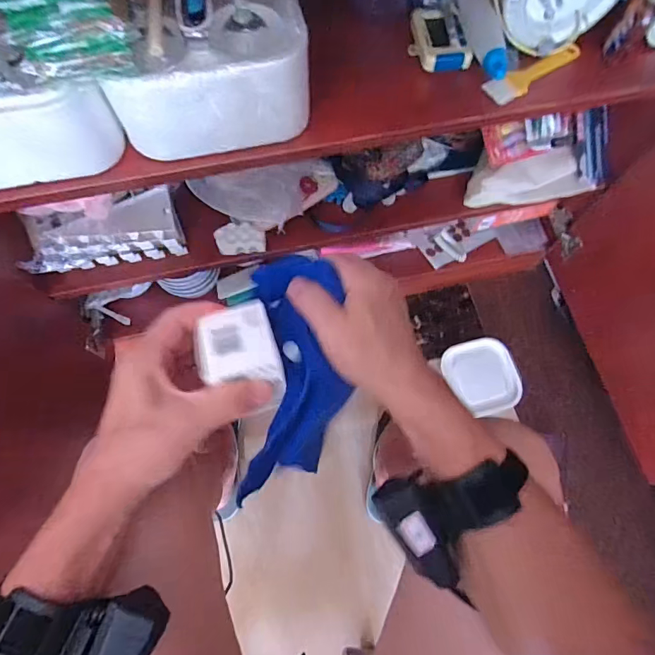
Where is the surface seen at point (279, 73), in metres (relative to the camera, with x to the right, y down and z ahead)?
(-0.044, -0.229, 0.406)

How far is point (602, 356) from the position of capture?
804 mm

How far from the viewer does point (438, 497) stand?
308mm

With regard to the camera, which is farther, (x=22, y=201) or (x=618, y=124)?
(x=618, y=124)

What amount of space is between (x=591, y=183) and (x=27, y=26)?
73.2 cm

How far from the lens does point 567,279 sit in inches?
33.00

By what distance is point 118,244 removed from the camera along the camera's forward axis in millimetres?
597

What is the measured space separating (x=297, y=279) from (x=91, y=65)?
0.812 ft

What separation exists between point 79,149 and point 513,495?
485 millimetres

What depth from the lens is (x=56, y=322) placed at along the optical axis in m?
0.636

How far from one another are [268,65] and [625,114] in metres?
0.573

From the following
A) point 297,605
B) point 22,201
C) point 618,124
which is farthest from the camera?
point 297,605

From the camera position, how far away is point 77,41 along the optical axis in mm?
345

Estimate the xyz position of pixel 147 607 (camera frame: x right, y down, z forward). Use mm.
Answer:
(-108, 168, 270)

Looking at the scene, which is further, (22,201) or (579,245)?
(579,245)

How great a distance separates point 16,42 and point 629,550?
45.44 inches

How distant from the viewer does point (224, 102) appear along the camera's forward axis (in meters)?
0.408

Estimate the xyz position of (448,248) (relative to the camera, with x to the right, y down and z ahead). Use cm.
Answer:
(23.5, -15.3, 87.1)

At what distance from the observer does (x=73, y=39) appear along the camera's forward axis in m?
0.343

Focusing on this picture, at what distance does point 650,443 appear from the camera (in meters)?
0.756

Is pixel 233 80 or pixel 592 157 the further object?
pixel 592 157

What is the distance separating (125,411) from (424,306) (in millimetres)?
740

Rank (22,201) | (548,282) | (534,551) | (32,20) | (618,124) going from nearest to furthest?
(534,551) < (32,20) < (22,201) < (618,124) < (548,282)
